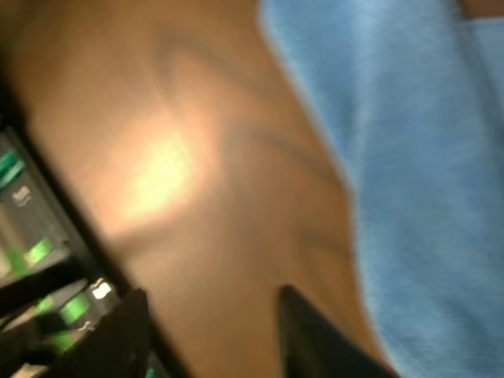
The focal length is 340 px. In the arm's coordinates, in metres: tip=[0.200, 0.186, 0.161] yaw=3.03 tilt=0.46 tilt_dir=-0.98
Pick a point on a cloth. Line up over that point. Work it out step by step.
Cloth: at (418, 80)
Spot straight below the gripper: (278, 215)
Error right in the picture ≈ 0.089 m
Error up in the picture ≈ 0.094 m
Picture right, in the arm's axes = (cos(yaw), sin(yaw)) = (cos(3.03), sin(3.03)) = (-0.994, 0.111)
Picture up, in the arm's axes = (-sin(yaw), cos(yaw)) = (-0.111, -0.994)
Move = error right × picture right + error up × picture up = 0.089 × (-0.994, 0.111) + 0.094 × (-0.111, -0.994) = (-0.099, -0.084) m
New position = tip + move = (0.200, 0.186) + (-0.099, -0.084) = (0.101, 0.102) m
Length of the move = √((-0.099)² + (-0.084)²) = 0.130 m
Lined up already (within 0.02 m)? 0.130 ≥ 0.02, so no
